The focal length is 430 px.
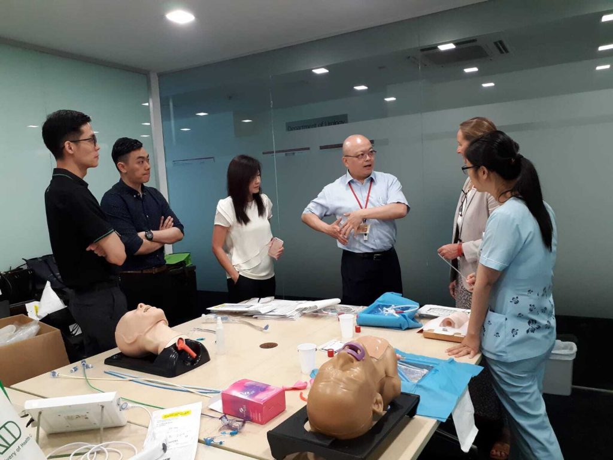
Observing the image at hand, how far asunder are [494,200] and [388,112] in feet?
5.98

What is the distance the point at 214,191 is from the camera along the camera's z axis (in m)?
4.94

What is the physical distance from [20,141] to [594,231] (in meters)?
4.76

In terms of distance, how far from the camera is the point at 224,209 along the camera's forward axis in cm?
304

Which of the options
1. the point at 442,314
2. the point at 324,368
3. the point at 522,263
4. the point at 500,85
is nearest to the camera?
the point at 324,368

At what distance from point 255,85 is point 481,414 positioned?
367 centimetres

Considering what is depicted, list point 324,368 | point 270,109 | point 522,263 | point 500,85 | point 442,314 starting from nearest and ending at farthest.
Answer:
point 324,368, point 522,263, point 442,314, point 500,85, point 270,109

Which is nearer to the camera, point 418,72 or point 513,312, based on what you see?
point 513,312

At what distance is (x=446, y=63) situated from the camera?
11.8ft

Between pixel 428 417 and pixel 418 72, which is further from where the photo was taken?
pixel 418 72

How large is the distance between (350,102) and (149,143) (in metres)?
2.48

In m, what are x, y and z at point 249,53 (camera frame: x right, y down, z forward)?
(-0.60, -1.86, 4.51)

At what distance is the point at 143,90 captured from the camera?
16.4ft

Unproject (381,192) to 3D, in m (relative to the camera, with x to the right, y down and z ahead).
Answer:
(0.53, -0.26, 3.04)

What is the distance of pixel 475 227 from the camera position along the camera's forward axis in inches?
95.8

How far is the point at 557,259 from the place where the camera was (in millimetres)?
3326

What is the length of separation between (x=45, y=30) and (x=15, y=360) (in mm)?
2760

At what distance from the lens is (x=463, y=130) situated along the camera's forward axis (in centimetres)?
242

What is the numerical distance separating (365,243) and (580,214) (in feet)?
5.53

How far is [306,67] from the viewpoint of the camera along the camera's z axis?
4250 millimetres

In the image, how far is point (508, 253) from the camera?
1596 mm

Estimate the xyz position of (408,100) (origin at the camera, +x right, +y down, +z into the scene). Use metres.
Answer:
(0.89, -1.13, 3.77)
